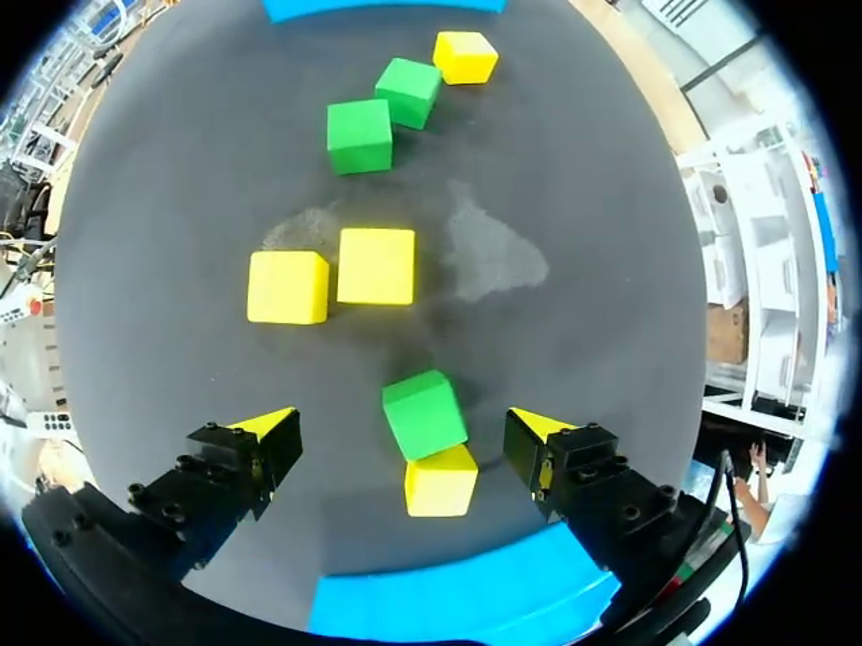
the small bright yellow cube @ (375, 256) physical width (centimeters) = 2.9
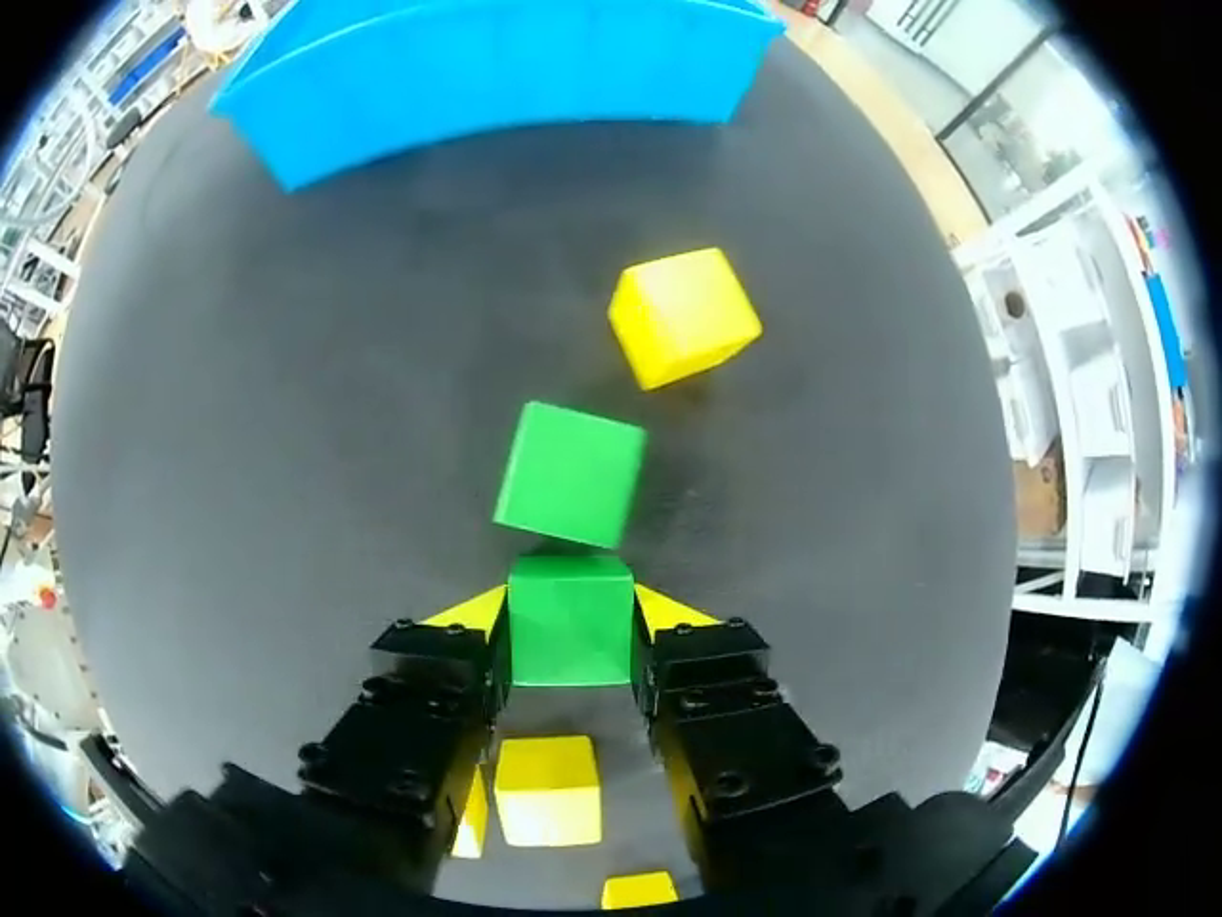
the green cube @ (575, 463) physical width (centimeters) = 2.9
